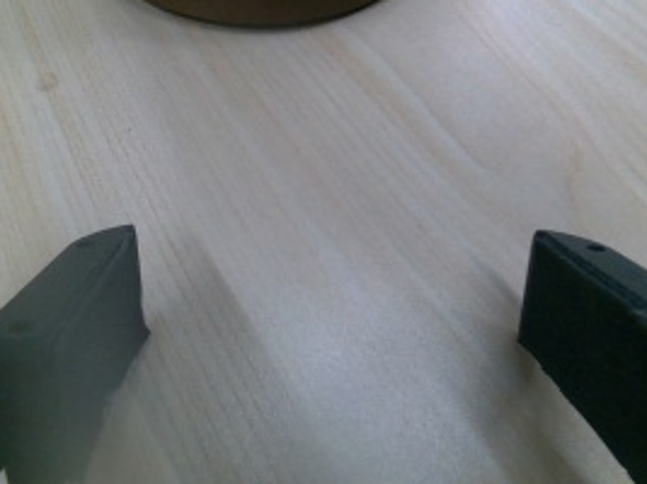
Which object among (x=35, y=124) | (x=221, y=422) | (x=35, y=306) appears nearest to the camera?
(x=35, y=306)

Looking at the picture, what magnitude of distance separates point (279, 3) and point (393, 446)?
11.1 centimetres

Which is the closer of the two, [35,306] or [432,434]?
[35,306]

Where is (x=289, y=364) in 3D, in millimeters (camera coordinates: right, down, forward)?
(-7, 23, 100)

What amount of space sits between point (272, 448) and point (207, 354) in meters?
0.021

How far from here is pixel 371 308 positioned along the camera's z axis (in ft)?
0.350

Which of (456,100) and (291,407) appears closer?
(291,407)

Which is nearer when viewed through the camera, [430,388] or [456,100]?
[430,388]

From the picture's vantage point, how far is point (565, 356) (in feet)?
0.269

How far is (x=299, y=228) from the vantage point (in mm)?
114

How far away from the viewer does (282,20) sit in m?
0.141

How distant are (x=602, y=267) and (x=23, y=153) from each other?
119 millimetres

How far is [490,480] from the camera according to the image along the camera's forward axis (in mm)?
94

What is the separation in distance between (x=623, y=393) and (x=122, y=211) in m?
0.096

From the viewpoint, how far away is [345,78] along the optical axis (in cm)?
13.4

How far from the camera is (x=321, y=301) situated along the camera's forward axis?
0.107 metres

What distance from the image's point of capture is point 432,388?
0.100m

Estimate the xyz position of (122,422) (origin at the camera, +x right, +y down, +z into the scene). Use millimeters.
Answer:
(-37, 33, 94)

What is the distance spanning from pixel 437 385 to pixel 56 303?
68 mm

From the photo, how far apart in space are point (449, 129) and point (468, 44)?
0.098 feet

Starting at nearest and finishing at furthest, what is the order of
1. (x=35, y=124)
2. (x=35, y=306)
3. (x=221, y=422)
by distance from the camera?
(x=35, y=306)
(x=221, y=422)
(x=35, y=124)

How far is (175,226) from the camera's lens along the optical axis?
0.368ft

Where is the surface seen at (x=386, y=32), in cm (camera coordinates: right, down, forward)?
(1.7, -5.7, 14.2)
